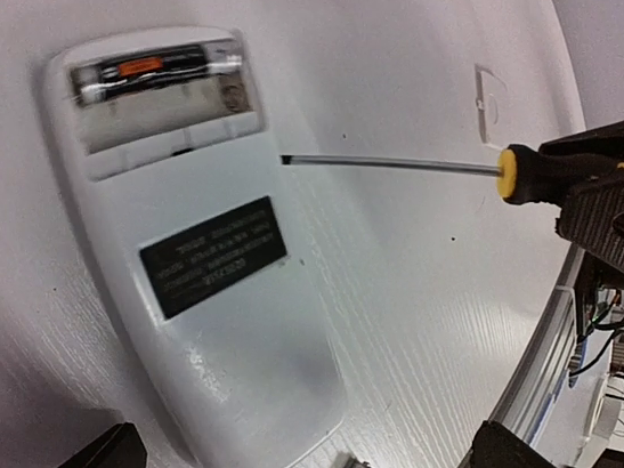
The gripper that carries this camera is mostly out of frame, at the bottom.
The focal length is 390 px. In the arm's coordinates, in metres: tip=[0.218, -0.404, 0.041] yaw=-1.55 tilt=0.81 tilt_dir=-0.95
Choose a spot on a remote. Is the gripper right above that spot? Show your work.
Remote: pixel (227, 340)
Going straight down, the gripper lands at: (269, 432)
Gap right in the image ≈ -0.013 m
Gap up in the image ≈ 0.030 m
Image right, in the arm's axes = (cos(yaw), sin(yaw)) = (cos(-1.55), sin(-1.55)) = (0.021, -1.000)
Image up, in the arm's axes = (-sin(yaw), cos(yaw)) = (1.000, 0.021)
Move = gap right * image right + gap up * image up = -0.013 * (0.021, -1.000) + 0.030 * (1.000, 0.021) = (0.030, 0.014) m
Target = tip + move = (0.218, -0.404) + (0.030, 0.014) = (0.248, -0.390) m
Distance to move = sqrt(0.030^2 + 0.014^2) = 0.033 m
Lined up (within 0.02 m)? 0.033 >= 0.02, so no
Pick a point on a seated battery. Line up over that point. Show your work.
Seated battery: pixel (152, 71)
Going straight down, the gripper lands at: (269, 432)
Gap right in the image ≈ -0.034 m
Gap up in the image ≈ 0.096 m
Image right, in the arm's axes = (cos(yaw), sin(yaw)) = (cos(-1.55), sin(-1.55)) = (0.021, -1.000)
Image up, in the arm's axes = (-sin(yaw), cos(yaw)) = (1.000, 0.021)
Move = gap right * image right + gap up * image up = -0.034 * (0.021, -1.000) + 0.096 * (1.000, 0.021) = (0.095, 0.036) m
Target = tip + move = (0.218, -0.404) + (0.095, 0.036) = (0.313, -0.368) m
Distance to move = sqrt(0.095^2 + 0.036^2) = 0.102 m
Lined up already (within 0.02 m)? 0.102 >= 0.02, so no
